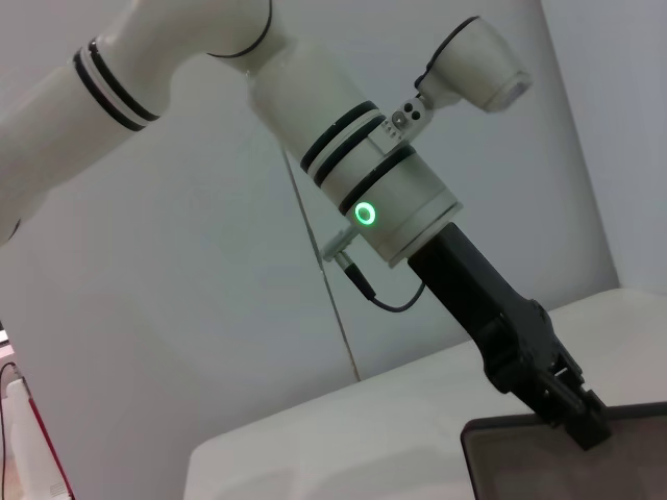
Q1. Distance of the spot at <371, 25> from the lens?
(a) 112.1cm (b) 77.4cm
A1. (b) 77.4cm

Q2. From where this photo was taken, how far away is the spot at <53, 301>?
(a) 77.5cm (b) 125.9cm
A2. (a) 77.5cm

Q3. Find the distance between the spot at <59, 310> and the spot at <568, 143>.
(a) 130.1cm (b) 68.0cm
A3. (b) 68.0cm

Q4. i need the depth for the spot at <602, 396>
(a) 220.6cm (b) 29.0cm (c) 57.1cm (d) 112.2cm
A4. (c) 57.1cm

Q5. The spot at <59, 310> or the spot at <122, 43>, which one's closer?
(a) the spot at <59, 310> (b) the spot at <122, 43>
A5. (b) the spot at <122, 43>

